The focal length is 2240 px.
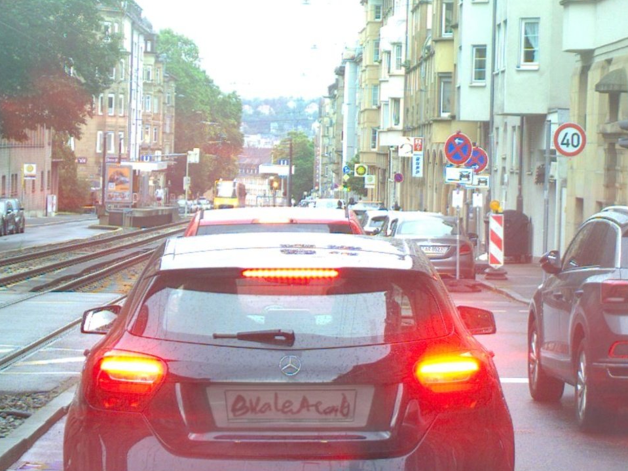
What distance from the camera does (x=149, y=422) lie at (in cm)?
843

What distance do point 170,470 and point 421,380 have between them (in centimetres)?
100

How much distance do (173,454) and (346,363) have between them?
0.73 m

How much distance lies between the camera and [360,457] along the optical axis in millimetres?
8390

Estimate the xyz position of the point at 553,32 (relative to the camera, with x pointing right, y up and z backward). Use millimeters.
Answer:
(6203, 5232, -58158)

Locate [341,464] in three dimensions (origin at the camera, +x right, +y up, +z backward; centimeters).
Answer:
(10, -85, -841)

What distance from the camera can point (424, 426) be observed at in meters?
8.44

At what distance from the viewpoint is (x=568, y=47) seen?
5759 cm

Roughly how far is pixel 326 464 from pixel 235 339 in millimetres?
585

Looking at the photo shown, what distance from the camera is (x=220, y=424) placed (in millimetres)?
8387

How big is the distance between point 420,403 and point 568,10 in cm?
4991

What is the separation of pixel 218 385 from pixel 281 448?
334mm

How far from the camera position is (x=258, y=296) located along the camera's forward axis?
851cm

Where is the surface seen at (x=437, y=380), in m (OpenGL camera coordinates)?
(0.47, -0.55, -8.48)

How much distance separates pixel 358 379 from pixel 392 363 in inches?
5.6

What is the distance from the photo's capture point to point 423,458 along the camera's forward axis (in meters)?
8.42

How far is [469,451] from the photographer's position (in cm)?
843

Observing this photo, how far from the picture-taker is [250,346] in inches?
333
